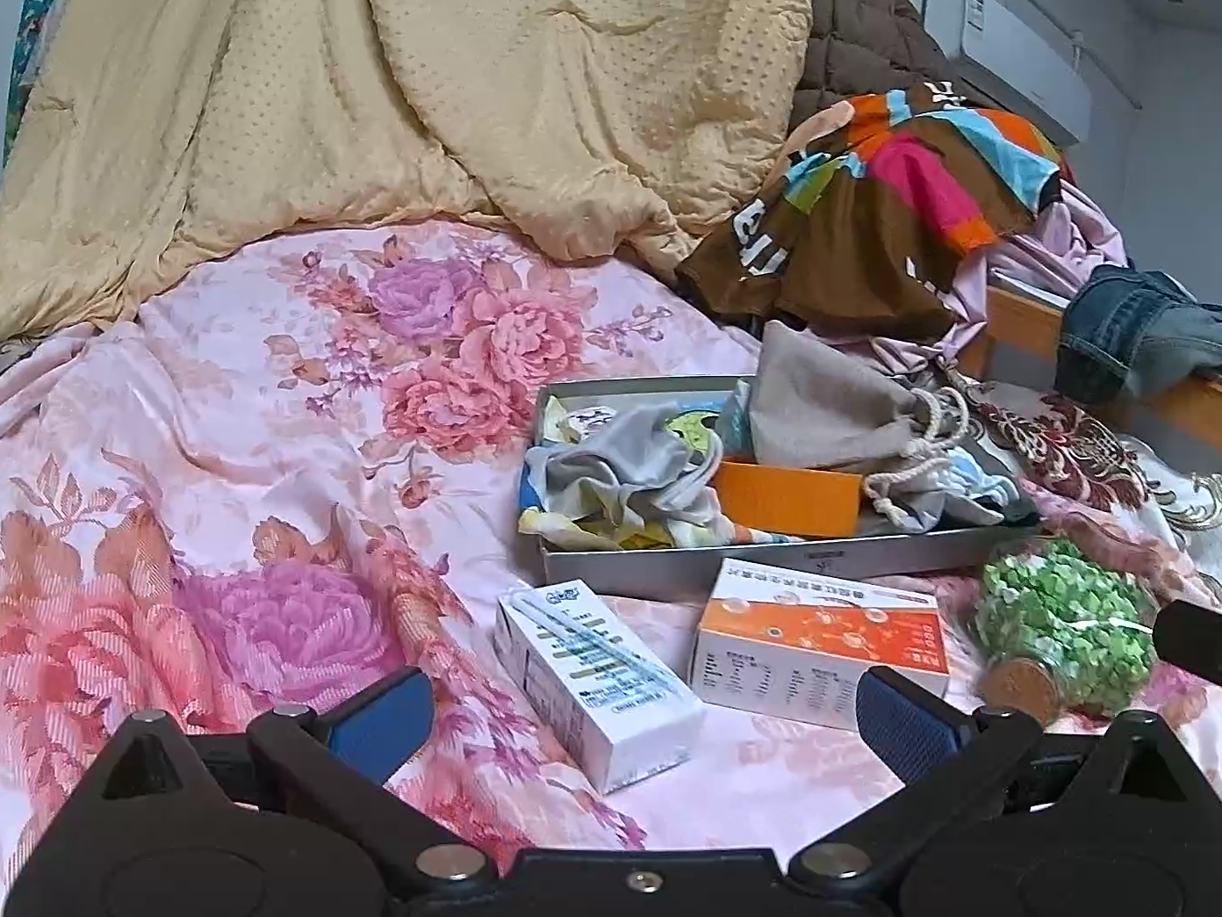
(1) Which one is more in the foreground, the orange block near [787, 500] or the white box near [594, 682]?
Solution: the white box
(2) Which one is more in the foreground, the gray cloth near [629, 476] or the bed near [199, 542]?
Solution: the bed
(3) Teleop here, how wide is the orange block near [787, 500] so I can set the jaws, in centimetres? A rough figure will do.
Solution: 4 centimetres
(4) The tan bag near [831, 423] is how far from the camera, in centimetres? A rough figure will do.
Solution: 42 centimetres
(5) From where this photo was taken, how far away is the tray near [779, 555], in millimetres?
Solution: 382 millimetres
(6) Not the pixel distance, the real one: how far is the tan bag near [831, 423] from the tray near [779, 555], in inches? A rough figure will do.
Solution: 4 inches
